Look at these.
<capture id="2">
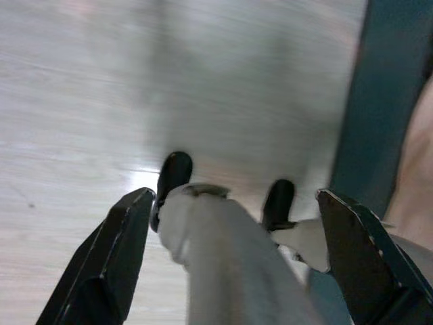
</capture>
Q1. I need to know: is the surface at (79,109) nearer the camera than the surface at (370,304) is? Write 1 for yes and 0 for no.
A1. 0

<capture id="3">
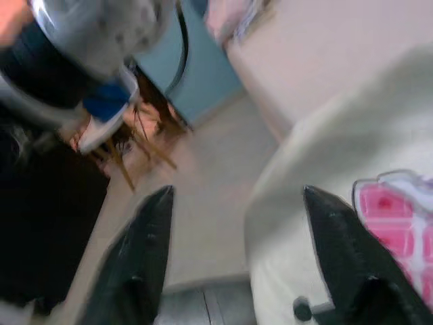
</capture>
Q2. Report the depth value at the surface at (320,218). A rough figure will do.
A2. 9 cm

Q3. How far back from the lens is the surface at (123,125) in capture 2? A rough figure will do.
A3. 59 cm

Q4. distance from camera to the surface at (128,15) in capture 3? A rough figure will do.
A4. 15 cm

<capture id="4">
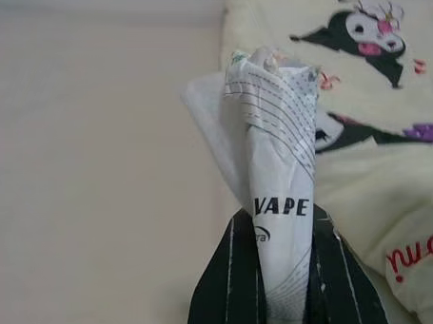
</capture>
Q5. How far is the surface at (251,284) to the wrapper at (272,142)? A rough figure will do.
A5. 3 cm

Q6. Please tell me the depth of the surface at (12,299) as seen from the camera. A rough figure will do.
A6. 40 cm

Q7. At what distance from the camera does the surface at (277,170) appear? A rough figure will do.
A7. 8 cm

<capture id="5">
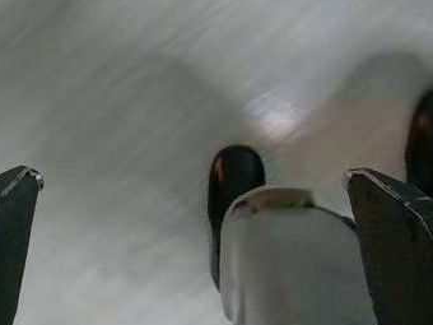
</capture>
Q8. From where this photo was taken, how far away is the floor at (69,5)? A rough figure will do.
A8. 60 cm

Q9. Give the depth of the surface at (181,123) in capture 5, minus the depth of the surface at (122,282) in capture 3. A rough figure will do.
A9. 57 cm

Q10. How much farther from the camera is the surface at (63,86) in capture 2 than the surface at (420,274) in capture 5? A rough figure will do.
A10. 47 cm

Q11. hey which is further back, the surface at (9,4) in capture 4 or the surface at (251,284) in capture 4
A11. the surface at (9,4) in capture 4

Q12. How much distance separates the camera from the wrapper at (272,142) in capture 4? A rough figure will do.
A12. 8 cm

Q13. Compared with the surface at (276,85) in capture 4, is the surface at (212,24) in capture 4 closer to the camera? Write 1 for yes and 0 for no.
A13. 0

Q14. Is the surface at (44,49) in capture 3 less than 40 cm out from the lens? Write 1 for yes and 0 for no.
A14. 1

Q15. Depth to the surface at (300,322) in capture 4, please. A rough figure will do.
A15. 7 cm

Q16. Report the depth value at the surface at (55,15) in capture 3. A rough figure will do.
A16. 14 cm

